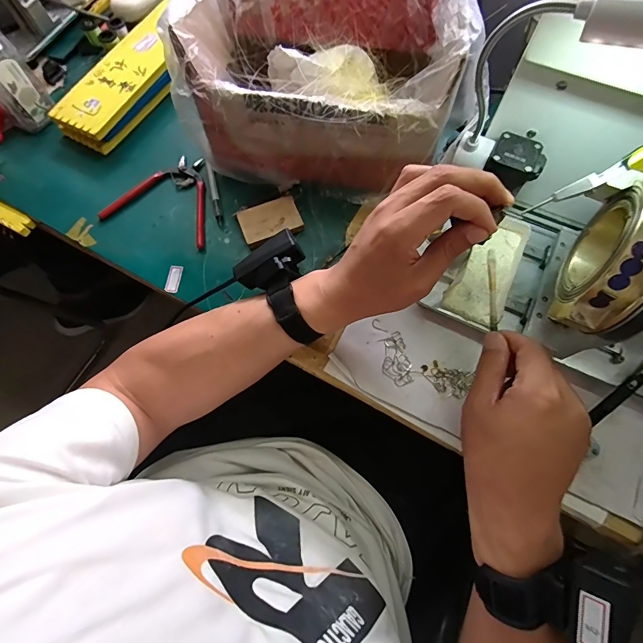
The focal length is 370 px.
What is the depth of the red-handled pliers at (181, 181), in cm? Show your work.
Edge pixels: (97, 214), (205, 214)
True size parallel to the image plane ~ 13.7 cm
Apparent size = 205 - 97 = 108 px
Depth = focal length * true size / apparent size = 370 * 13.7 / 108 = 46.9 cm
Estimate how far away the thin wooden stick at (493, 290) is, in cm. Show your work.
Edge pixels: (491, 249), (494, 331)
True size parallel to the image plane ~ 7.6 cm
Apparent size = sqrt((494 - 491)**2 + (331 - 249)**2) = 82 px
Depth = focal length * true size / apparent size = 370 * 7.6 / 82 = 34.3 cm
